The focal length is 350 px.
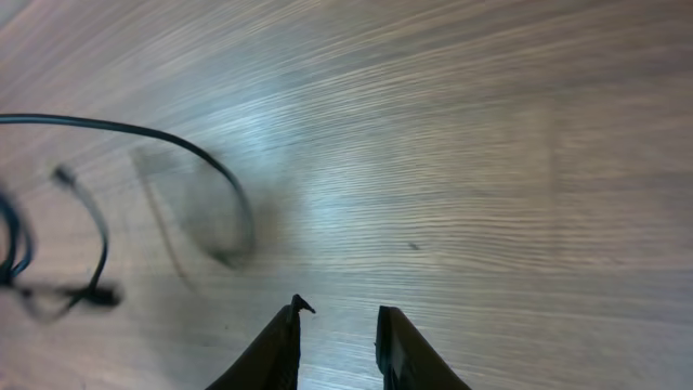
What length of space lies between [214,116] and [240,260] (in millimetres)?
138

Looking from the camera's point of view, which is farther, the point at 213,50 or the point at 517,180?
the point at 213,50

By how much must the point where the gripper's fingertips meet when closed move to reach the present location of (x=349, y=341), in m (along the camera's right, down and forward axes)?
(0.005, 0.083, 0.185)

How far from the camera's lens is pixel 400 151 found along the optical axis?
0.247 m

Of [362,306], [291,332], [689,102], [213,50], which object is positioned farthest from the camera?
[213,50]

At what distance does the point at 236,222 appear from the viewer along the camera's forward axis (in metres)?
0.328

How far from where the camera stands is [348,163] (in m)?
0.267

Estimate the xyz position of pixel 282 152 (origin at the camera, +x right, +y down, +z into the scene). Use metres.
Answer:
(-0.051, -0.035, 0.296)

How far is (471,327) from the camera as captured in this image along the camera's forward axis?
0.767ft

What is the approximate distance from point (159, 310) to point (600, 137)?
1.438 ft

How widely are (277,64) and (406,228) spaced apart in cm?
17.0

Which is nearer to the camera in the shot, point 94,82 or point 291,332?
point 291,332

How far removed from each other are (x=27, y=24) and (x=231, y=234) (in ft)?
1.513

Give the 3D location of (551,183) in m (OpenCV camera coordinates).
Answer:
(0.122, -0.006, 0.205)

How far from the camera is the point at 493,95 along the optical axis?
0.216m

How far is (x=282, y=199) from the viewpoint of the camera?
0.986ft

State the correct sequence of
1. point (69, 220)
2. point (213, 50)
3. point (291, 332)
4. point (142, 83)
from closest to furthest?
point (291, 332), point (213, 50), point (142, 83), point (69, 220)

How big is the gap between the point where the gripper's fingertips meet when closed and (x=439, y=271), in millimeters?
162

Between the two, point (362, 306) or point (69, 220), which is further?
point (69, 220)

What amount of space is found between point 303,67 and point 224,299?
231mm

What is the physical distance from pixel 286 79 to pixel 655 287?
0.910 ft

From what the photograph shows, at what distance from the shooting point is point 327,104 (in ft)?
0.892

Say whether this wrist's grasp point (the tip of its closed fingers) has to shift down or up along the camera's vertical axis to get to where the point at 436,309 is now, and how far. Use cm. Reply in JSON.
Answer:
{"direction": "down", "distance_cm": 4.5}

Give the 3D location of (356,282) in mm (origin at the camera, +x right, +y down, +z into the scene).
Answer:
(11, 68, 272)

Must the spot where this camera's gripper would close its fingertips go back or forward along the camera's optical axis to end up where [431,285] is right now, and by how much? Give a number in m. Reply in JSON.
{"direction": "forward", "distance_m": 0.150}

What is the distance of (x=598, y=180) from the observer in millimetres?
194

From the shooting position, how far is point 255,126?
30.8 centimetres
